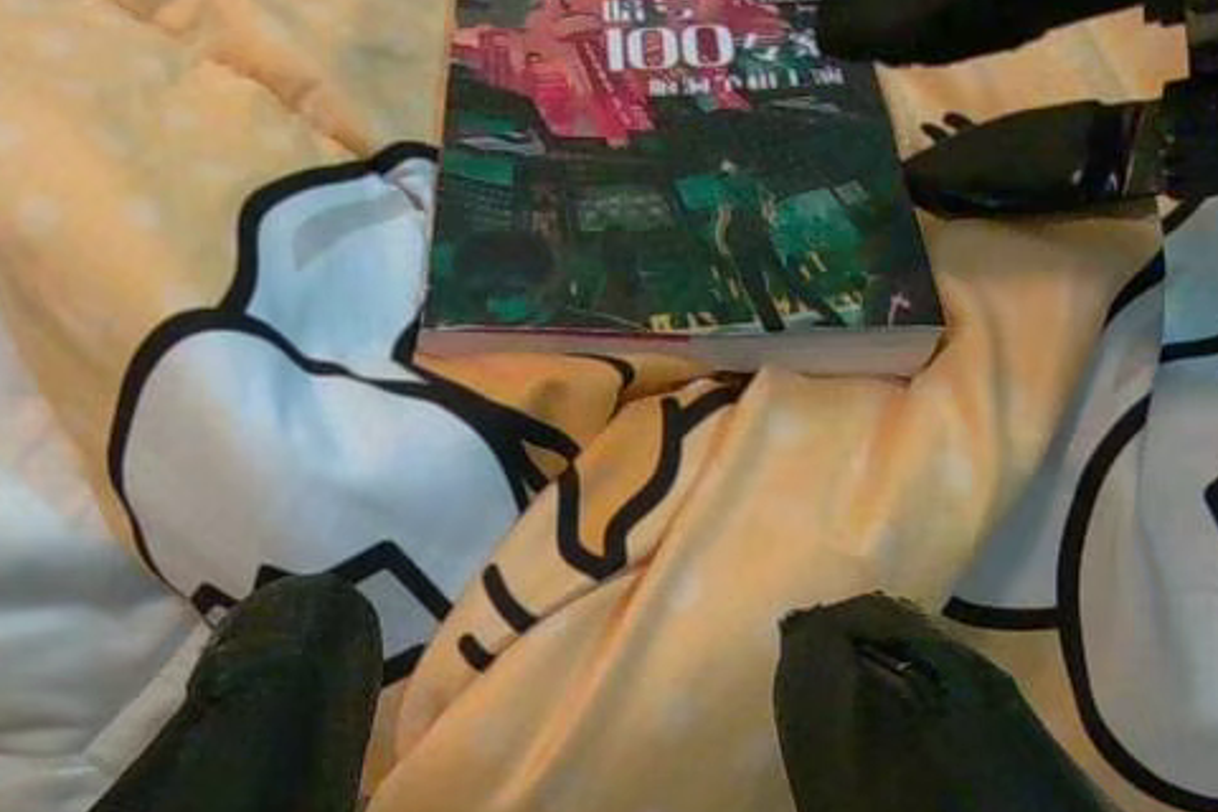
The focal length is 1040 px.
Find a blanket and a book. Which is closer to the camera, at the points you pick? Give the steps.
Blanket: at (176, 138), depth ≈ 26.4 cm
Book: at (673, 181), depth ≈ 29.2 cm
Comparison: 26.4 < 29.2
Closer to the camera: blanket
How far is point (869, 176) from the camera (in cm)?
28.8
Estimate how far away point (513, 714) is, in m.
0.235
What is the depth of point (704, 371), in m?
0.267
